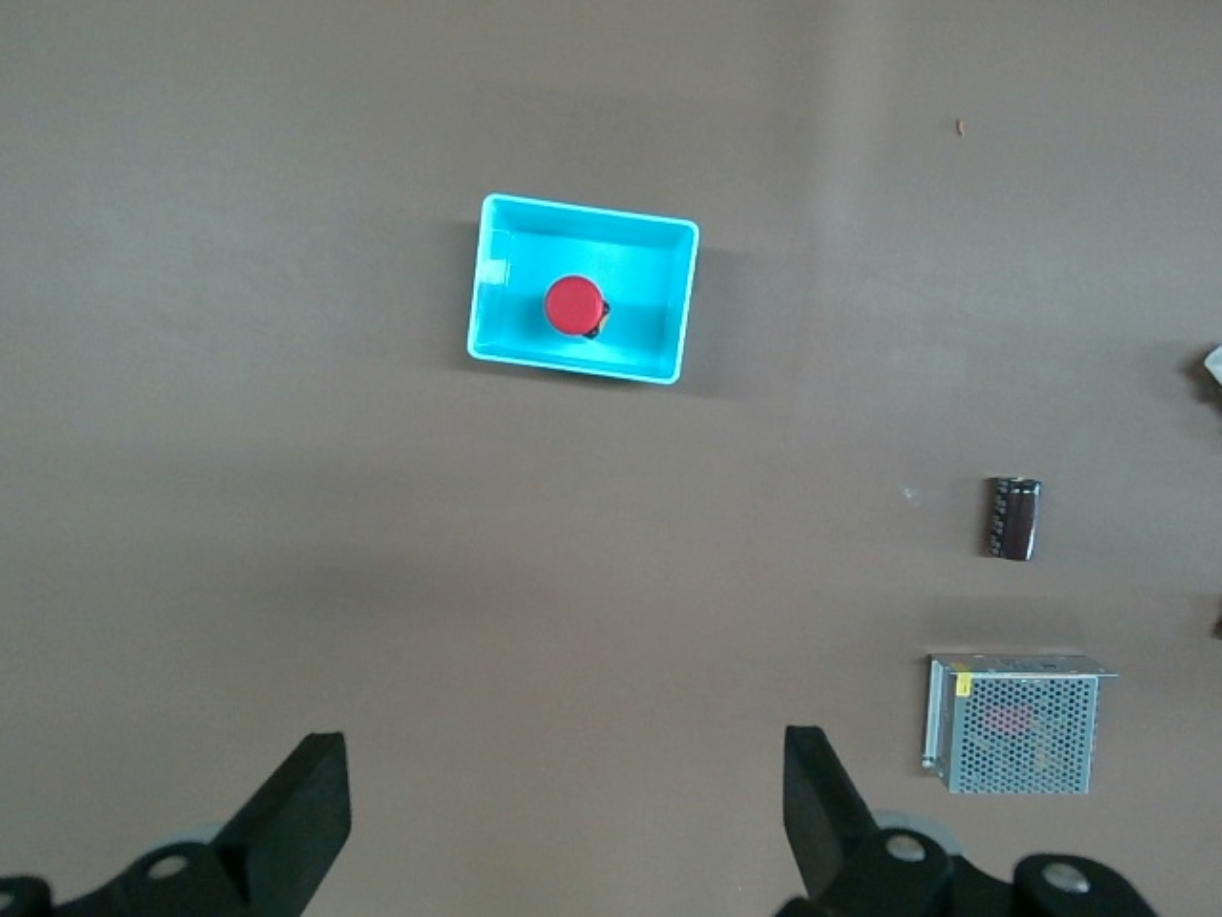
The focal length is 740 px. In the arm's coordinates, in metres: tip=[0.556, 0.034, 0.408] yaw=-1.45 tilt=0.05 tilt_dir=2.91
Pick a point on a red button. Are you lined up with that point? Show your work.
Red button: pixel (575, 310)
Spot straight below the gripper: (613, 474)
Gap right in the image ~ -0.020 m
Gap up in the image ~ 0.121 m
Image right, in the arm's axes = (cos(yaw), sin(yaw)) = (cos(-1.45), sin(-1.45)) = (0.121, -0.993)
Image up, in the arm's axes = (-sin(yaw), cos(yaw)) = (0.993, 0.121)
Move = gap right * image right + gap up * image up = -0.020 * (0.121, -0.993) + 0.121 * (0.993, 0.121) = (0.118, 0.035) m
Goal = tip + move = (0.556, 0.034) + (0.118, 0.035) = (0.674, 0.069) m
Length of the move = sqrt(0.118**2 + 0.035**2) = 0.123 m
Lined up (within 0.02 m)? 0.123 >= 0.02, so no
